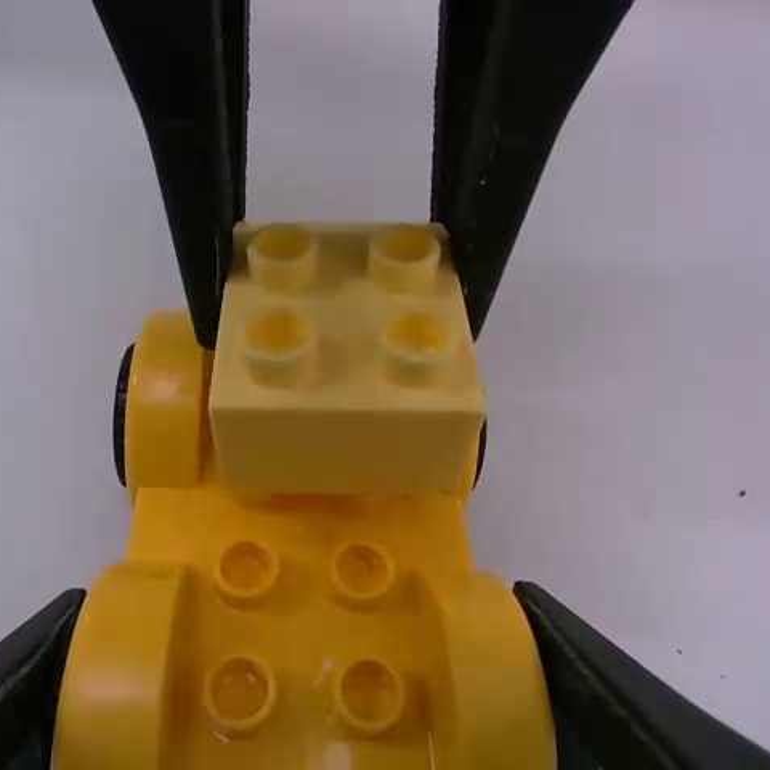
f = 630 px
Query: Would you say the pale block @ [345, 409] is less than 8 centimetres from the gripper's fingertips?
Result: Yes
